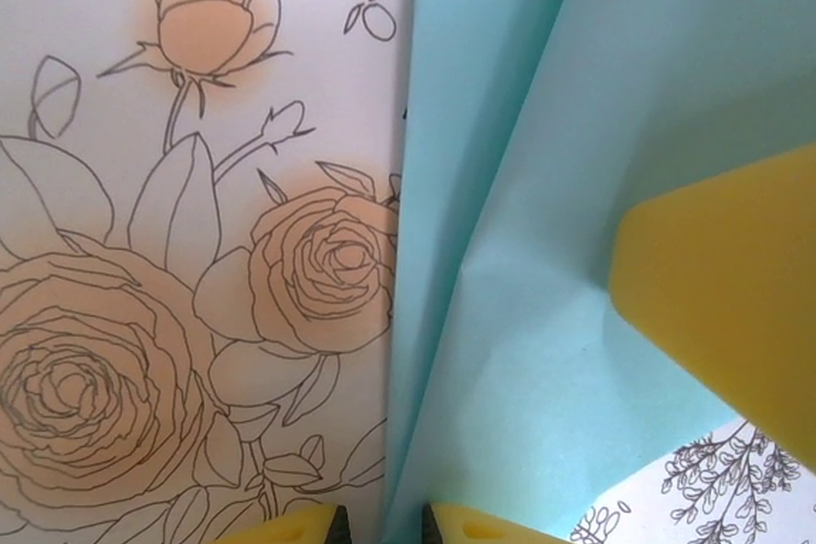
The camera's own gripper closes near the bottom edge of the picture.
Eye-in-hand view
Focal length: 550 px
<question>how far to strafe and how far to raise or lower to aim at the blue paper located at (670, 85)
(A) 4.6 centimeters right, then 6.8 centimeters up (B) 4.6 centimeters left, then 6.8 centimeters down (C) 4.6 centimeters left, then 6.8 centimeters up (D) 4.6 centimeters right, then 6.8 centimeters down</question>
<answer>(A)</answer>
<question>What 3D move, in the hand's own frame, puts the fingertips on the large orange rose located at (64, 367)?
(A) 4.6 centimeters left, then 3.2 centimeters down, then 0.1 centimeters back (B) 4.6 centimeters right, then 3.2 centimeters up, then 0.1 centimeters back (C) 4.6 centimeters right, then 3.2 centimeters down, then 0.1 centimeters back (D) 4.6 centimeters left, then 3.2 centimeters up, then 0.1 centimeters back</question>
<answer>(D)</answer>
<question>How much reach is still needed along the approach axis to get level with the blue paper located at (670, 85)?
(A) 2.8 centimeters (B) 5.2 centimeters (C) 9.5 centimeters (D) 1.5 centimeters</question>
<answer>(A)</answer>
